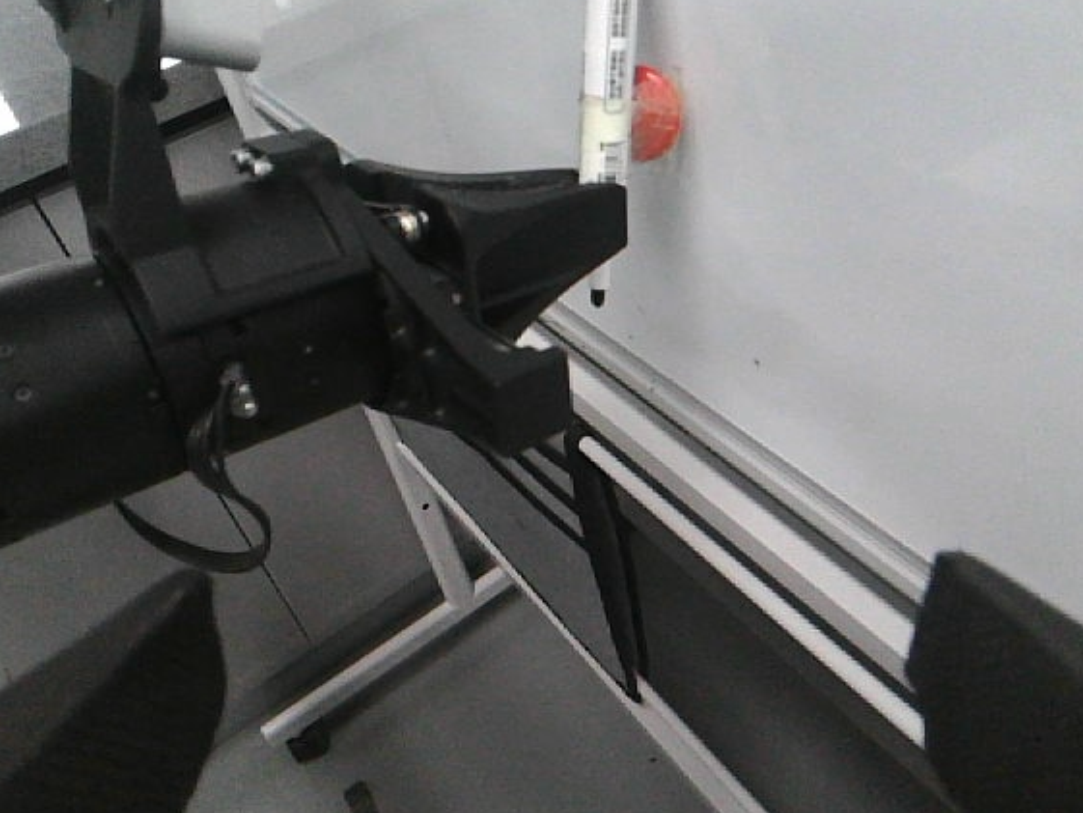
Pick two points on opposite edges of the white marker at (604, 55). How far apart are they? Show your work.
Real size ≈ 1.4 cm
Endpoints: (585, 54), (633, 57)
Size in pixels = sqrt((633 - 585)^2 + (57 - 54)^2) = 48 px
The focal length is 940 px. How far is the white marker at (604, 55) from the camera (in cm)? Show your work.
Distance from the camera = focal length * real size / size in pixels = 940 * 1.4 / 48 = 27.4 cm
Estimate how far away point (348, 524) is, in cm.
118.4
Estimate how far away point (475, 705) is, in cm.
128.3
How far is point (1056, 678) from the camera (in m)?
0.088
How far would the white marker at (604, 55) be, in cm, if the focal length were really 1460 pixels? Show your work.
Distance from the camera = focal length * real size / size in pixels = 1460 * 1.4 / 48 = 42.6 cm
